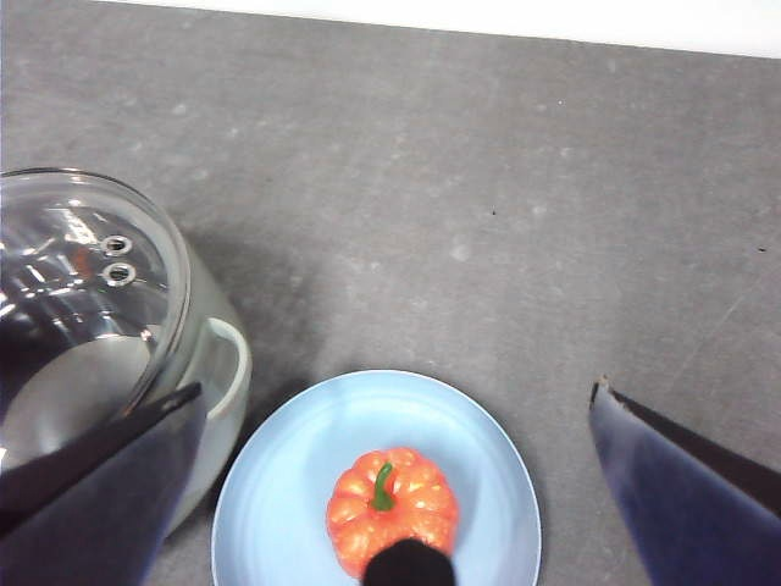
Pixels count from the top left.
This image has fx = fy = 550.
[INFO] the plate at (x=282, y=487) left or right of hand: Left.
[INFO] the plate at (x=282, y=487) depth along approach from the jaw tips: 0.18 meters.
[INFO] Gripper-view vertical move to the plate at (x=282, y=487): Down.
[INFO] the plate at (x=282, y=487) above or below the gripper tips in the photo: Below.
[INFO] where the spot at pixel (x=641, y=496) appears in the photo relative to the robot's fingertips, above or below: Below.
